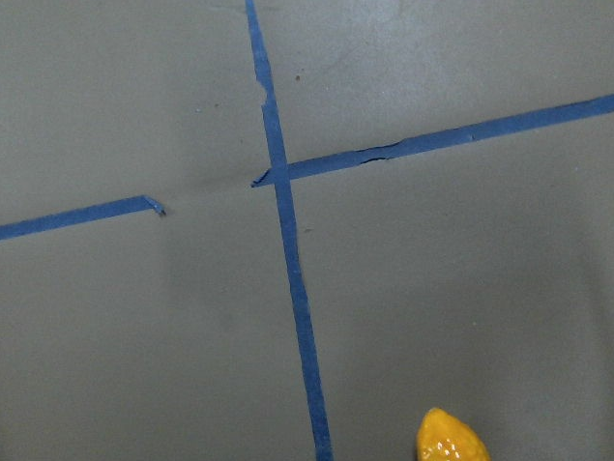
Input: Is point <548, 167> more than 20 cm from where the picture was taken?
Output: yes
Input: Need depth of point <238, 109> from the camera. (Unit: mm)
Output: 284 mm
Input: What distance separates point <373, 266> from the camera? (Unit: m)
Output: 0.262 m
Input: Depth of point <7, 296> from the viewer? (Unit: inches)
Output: 11.9 in
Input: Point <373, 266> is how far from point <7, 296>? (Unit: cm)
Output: 24.6 cm
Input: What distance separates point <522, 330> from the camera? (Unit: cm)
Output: 24.6 cm
